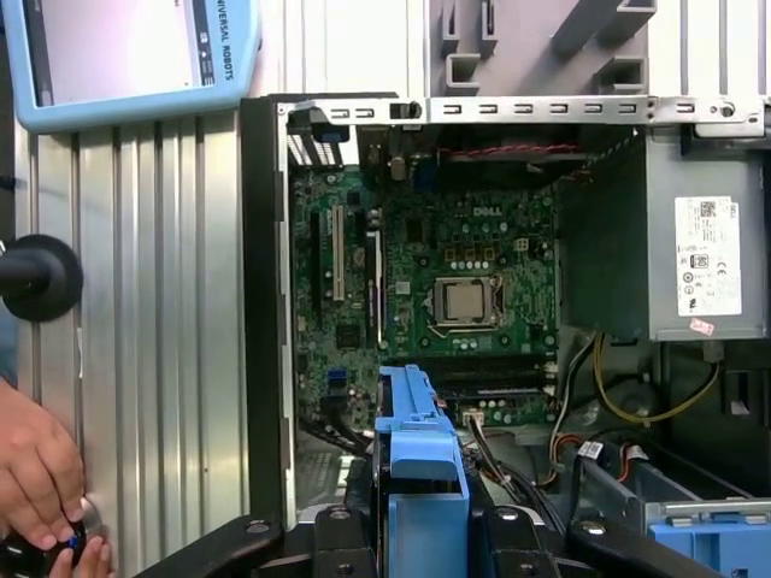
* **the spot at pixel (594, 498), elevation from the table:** 9.3 cm
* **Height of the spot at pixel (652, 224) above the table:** 15.7 cm
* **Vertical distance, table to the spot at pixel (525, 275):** 1.7 cm
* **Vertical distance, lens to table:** 46.1 cm
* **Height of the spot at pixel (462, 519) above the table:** 33.8 cm
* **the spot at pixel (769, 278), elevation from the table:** 16.0 cm
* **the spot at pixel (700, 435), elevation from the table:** 7.0 cm
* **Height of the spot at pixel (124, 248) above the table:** 0.0 cm
